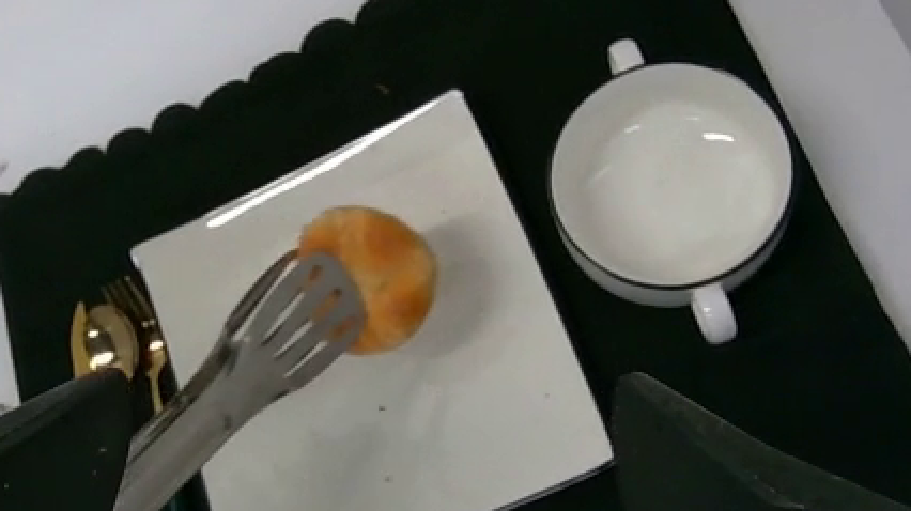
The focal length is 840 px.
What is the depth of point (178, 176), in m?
0.516
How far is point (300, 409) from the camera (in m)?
0.451
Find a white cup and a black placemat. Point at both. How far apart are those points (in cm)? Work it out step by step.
White cup: pixel (672, 163), depth ~ 41.1 cm
Black placemat: pixel (516, 24), depth ~ 46.6 cm
Gap across the image ~ 11.0 cm
Depth gap = 46.6 - 41.1 = 5.5 cm
Total distance = sqrt(gap across the image**2 + depth gap**2) = sqrt(11.0**2 + 5.5**2) = 12.3 cm
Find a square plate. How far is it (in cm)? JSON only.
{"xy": [411, 441], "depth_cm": 42.8}
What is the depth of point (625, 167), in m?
0.415
